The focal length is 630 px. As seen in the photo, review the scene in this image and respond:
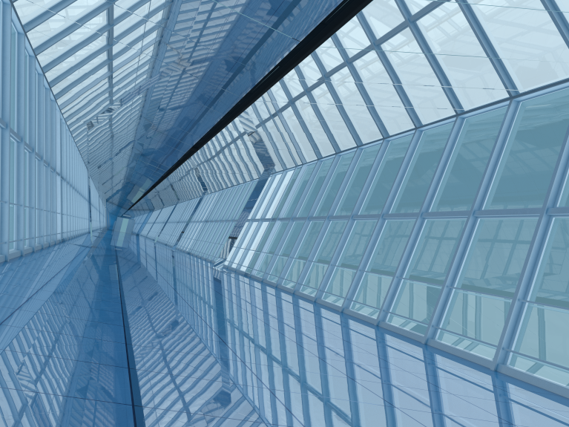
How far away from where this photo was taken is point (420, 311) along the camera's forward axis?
115 feet

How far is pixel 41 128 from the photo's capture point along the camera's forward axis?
56.1 feet

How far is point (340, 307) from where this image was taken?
49.8ft

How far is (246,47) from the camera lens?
8.85 metres

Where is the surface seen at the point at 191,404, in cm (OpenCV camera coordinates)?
(-55, 108, 413)

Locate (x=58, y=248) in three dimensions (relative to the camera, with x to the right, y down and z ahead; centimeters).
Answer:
(-642, 91, 1880)

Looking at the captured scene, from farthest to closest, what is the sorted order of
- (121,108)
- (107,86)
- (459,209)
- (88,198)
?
(459,209), (88,198), (121,108), (107,86)

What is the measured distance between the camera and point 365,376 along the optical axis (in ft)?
21.4

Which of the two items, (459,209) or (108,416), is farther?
(459,209)

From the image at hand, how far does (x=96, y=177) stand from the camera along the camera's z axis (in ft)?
138

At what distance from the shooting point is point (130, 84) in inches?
558

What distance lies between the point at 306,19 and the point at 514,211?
509cm

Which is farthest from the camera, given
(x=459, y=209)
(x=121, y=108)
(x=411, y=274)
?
(x=459, y=209)

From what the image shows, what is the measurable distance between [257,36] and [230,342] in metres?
3.83

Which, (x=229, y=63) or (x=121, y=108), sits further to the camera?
(x=121, y=108)

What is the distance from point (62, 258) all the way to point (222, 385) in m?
10.8

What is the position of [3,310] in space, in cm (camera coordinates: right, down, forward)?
(-255, 84, 615)

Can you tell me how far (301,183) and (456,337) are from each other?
12509 mm

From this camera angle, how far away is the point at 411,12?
21.6 feet

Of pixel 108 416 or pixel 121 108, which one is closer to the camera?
pixel 108 416

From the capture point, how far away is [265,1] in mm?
7027

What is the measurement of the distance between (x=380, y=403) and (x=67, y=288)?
5.19 meters

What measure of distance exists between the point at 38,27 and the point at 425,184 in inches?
1113
